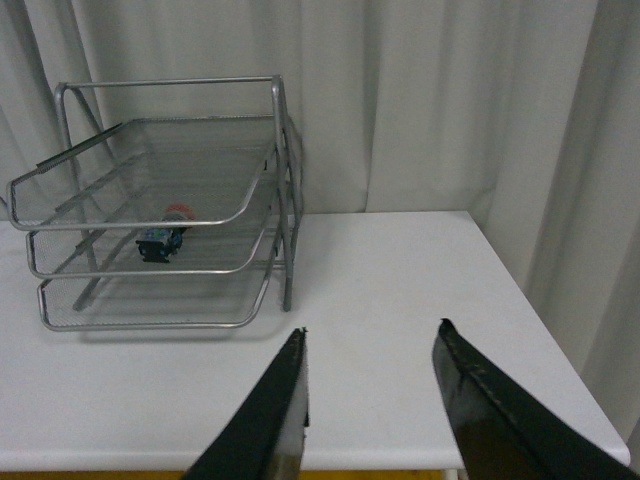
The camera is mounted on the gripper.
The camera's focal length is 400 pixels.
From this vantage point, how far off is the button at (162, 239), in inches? From the viewpoint of this photo, the button at (162, 239) is 17.3 inches away.
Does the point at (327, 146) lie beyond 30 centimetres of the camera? Yep.
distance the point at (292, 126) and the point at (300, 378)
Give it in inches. The segment joining the point at (292, 126) and the point at (300, 378) has a length of 24.4 inches.
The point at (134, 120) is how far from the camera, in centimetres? Measured from the camera, the point at (134, 120) is 64.6 centimetres away.
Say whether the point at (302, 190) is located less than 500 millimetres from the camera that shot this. Nope.
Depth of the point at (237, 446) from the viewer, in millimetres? The point at (237, 446) lies at roughly 61 millimetres from the camera.
